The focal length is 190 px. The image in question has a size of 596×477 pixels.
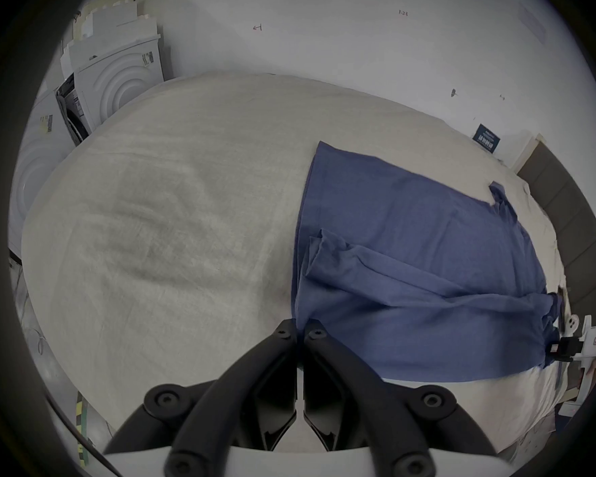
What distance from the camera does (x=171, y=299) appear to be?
6.26 inches

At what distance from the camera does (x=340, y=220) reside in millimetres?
225

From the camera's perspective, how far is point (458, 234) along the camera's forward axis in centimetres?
23.9

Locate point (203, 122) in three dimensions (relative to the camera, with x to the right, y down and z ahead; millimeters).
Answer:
(-208, -252, 336)

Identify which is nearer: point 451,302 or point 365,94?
point 451,302

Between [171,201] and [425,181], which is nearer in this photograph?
[171,201]

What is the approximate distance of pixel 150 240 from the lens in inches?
7.44

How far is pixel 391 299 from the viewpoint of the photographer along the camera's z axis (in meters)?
0.175

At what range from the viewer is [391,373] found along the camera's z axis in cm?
14.3

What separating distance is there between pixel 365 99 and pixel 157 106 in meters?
0.725

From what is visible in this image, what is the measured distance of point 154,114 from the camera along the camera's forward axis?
37.9 cm

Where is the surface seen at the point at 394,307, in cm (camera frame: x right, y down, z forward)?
(10.0, 7.2, 17.5)

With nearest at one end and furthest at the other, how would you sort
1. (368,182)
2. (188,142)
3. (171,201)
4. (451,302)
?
(451,302) < (171,201) < (368,182) < (188,142)

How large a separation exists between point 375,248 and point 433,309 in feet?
0.339

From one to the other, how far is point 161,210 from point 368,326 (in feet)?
0.928

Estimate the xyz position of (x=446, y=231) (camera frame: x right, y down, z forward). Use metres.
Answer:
(0.229, -0.011, 0.238)

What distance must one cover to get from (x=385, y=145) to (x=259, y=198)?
29.7cm

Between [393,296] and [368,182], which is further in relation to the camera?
[368,182]

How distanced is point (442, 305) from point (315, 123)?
39.5 cm

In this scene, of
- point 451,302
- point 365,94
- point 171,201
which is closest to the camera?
point 451,302

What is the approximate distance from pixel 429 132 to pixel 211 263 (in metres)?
0.707

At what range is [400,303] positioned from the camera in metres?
0.174

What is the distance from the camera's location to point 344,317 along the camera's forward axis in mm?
168
